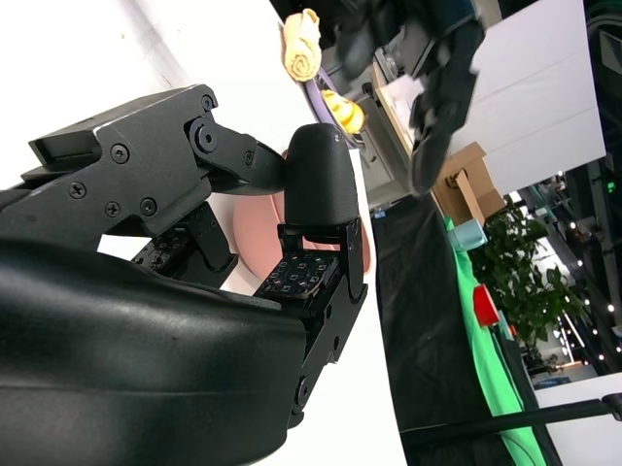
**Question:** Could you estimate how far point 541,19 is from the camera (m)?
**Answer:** 1.76

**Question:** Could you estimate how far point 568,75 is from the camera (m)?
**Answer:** 1.90

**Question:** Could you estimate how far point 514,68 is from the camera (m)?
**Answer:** 1.88

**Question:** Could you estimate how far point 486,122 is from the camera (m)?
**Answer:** 2.02

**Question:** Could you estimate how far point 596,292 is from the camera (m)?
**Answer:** 4.48

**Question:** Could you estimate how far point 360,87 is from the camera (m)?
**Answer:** 1.79

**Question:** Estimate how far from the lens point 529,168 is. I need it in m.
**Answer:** 2.18

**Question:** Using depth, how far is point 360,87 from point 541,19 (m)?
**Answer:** 0.90

